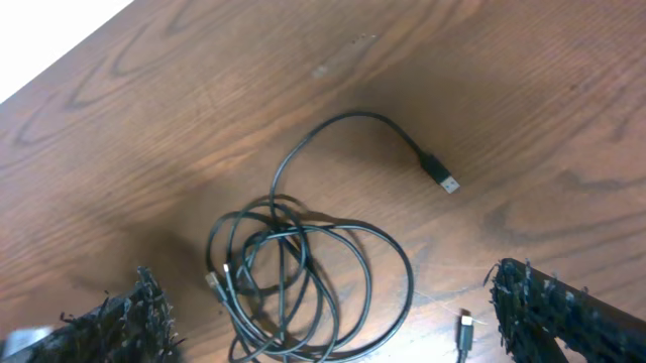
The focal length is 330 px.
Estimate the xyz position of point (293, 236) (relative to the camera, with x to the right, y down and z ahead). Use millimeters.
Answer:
(-28, 59, 340)

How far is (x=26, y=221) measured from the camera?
1.532 ft

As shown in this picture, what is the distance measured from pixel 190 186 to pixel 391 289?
0.258 m

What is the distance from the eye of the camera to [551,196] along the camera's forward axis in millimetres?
279

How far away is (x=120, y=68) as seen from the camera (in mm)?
481

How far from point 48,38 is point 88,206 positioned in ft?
0.938

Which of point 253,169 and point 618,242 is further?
point 253,169

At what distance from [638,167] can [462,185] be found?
0.438 ft

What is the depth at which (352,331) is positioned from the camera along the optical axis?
303 mm

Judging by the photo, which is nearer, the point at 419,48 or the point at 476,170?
the point at 476,170

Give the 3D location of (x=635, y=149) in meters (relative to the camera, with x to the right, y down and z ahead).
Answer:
(0.260, -0.025, 0.268)

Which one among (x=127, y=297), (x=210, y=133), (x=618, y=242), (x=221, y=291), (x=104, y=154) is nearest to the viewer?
(x=127, y=297)

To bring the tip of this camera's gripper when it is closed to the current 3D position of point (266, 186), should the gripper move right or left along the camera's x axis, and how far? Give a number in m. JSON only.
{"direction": "left", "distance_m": 0.058}

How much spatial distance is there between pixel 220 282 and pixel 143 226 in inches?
5.35

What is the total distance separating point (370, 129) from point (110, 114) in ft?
1.235

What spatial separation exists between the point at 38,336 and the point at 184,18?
0.462m

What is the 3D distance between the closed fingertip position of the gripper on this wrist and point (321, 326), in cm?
24.2

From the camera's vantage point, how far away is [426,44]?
0.343 metres

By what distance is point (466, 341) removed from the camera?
10.71 inches

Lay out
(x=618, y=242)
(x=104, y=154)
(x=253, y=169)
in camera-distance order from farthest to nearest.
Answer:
(x=104, y=154) → (x=253, y=169) → (x=618, y=242)

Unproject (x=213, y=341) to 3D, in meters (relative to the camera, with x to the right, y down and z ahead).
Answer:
(-0.112, 0.170, 0.342)

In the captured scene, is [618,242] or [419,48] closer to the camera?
[618,242]

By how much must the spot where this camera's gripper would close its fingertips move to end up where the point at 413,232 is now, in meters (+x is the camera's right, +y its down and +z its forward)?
(0.087, 0.014, 0.212)

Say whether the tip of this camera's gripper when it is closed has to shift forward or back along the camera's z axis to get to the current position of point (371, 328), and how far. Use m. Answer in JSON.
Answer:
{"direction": "forward", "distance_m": 0.204}

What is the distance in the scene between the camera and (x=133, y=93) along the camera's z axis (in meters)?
0.461

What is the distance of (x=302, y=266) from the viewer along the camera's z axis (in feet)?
1.061

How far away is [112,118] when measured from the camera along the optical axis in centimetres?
46.2
